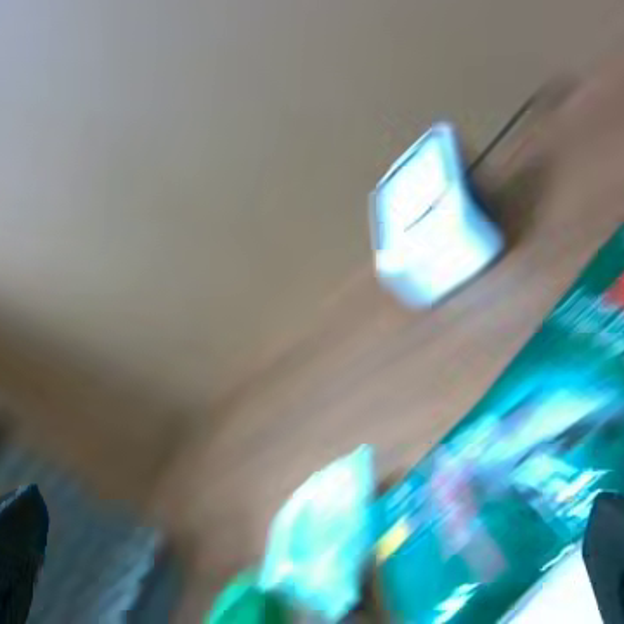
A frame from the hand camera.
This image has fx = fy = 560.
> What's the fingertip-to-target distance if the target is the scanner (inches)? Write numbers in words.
Sixteen inches.
